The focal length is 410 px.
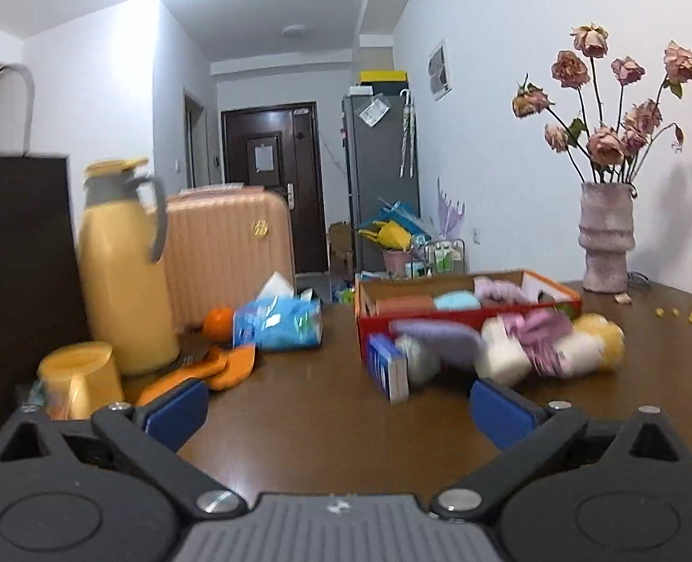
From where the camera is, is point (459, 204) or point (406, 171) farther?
point (406, 171)

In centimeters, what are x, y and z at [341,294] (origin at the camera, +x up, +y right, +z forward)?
(-10.3, -3.2, 322.7)

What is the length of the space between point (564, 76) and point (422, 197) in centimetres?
261.1

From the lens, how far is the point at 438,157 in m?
2.652

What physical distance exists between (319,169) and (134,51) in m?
2.765

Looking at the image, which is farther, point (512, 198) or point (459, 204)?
point (459, 204)

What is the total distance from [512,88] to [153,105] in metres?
2.404

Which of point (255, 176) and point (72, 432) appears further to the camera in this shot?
point (255, 176)

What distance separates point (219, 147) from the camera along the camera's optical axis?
181.38 inches

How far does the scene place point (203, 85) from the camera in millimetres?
3969

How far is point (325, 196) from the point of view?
491.0 cm

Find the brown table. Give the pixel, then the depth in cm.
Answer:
(315, 425), 40.4 cm

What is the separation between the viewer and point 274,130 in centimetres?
474.9

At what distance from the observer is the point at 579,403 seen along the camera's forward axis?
1.245ft

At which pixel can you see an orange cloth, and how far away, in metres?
(210, 370), 0.526 metres

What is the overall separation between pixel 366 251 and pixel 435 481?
3.052m

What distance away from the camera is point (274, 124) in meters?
4.731

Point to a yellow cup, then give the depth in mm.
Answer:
[78,378], 350 mm

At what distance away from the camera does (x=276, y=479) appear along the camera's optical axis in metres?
0.316

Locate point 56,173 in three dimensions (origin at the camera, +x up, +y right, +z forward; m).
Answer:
(0.146, -0.390, 0.444)

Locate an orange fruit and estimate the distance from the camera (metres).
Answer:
(219, 323), 0.646 metres

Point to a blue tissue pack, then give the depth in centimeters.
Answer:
(279,323), 60.5 centimeters

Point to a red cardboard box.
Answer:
[465,318]
